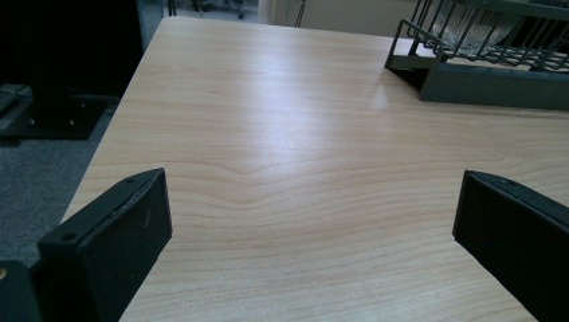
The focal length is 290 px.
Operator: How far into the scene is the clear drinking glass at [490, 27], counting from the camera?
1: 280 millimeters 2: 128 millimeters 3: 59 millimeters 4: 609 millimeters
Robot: 1
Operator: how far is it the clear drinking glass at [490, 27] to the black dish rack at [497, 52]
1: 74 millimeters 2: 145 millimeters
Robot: 1
